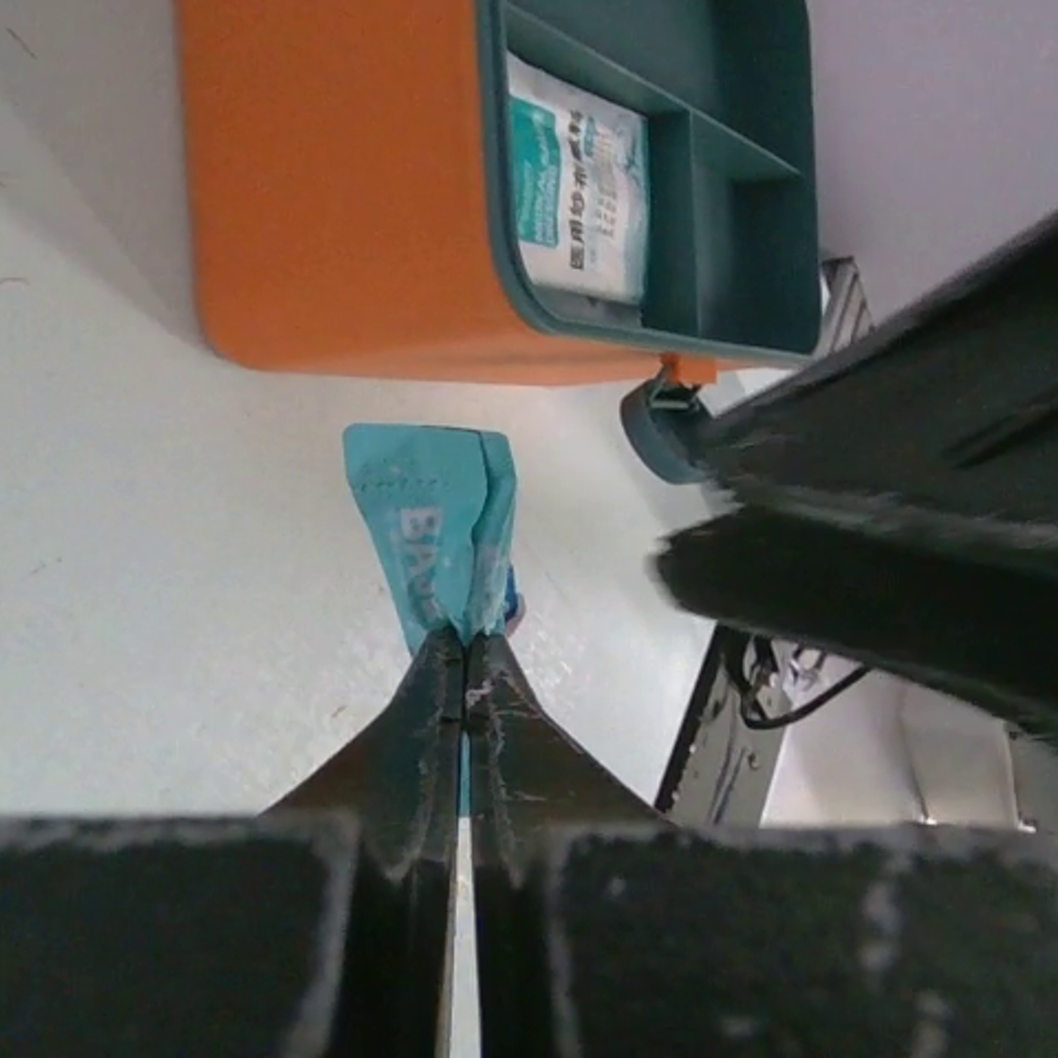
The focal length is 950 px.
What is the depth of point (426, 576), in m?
0.136
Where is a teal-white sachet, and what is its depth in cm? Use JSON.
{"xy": [574, 186], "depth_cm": 26.4}
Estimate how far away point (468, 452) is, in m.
0.133
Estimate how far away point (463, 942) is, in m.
0.068
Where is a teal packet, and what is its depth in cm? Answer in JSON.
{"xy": [437, 519], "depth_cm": 13.4}
